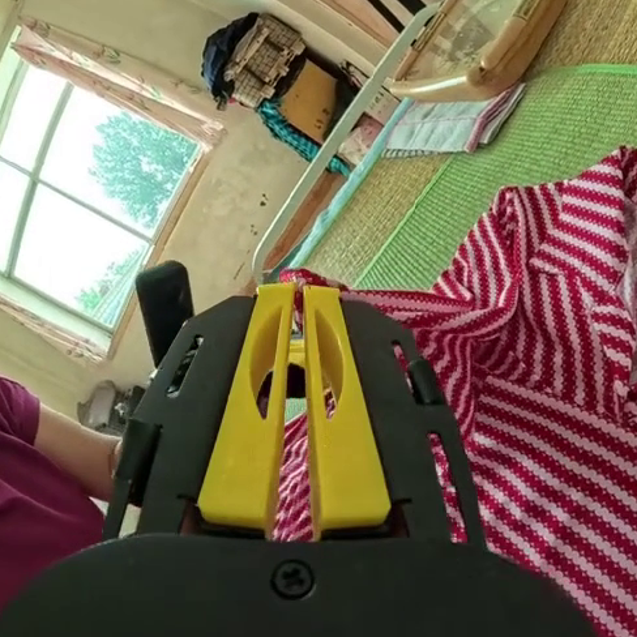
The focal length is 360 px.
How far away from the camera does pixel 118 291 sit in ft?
11.135

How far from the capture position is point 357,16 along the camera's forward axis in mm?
1318

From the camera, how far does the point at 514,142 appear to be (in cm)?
38.9

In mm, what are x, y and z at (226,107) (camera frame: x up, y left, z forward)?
(1527, 650, 2331)

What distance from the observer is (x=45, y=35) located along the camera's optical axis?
180.0 cm

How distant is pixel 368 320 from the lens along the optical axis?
0.103 metres

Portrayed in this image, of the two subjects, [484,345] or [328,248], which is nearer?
[484,345]

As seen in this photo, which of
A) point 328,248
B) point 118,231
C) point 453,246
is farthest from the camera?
point 118,231

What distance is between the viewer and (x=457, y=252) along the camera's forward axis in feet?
1.318

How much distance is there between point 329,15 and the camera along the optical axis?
141.0 centimetres

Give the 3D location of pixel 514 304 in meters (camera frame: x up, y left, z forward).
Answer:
(0.011, -0.175, 0.301)

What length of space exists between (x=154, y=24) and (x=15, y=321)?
323.4cm

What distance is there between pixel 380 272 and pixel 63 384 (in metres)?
4.285

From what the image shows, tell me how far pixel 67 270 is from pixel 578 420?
4.099 meters

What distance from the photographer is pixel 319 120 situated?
209.4cm

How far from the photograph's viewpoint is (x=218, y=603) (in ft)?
0.139

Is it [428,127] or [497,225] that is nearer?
[497,225]

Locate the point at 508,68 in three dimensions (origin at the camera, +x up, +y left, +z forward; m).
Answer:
(0.335, -0.269, 0.394)

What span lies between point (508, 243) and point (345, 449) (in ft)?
1.123

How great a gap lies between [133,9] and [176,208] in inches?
67.58

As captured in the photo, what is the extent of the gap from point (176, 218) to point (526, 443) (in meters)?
3.190

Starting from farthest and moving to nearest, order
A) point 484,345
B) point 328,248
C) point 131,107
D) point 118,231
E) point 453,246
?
point 118,231 > point 131,107 > point 328,248 > point 453,246 > point 484,345

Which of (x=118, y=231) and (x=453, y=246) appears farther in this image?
(x=118, y=231)
